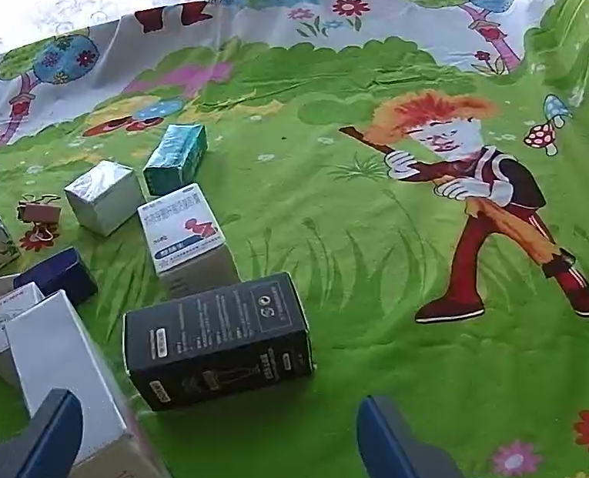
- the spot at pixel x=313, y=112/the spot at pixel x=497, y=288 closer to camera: the spot at pixel x=497, y=288
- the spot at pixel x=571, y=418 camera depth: 7 inches
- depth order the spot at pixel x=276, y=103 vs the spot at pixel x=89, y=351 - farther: the spot at pixel x=276, y=103
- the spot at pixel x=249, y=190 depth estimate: 14 inches
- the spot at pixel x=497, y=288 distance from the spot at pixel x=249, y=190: 7 inches
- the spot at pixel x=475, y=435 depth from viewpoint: 8 inches
